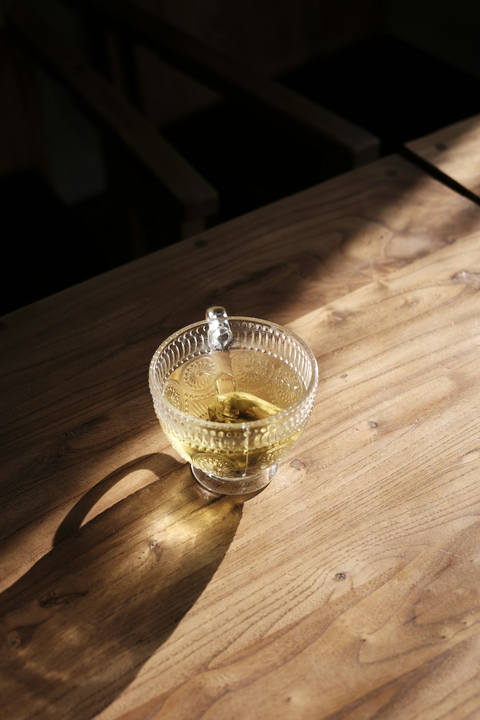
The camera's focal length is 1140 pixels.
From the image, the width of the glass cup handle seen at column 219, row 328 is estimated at 0.012 m.
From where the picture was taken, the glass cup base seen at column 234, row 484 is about 0.651 m away.
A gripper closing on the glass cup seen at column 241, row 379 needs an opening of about 0.092 m.
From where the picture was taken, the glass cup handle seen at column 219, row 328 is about 0.645 m away.
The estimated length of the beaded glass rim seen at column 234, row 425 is 0.089 m.
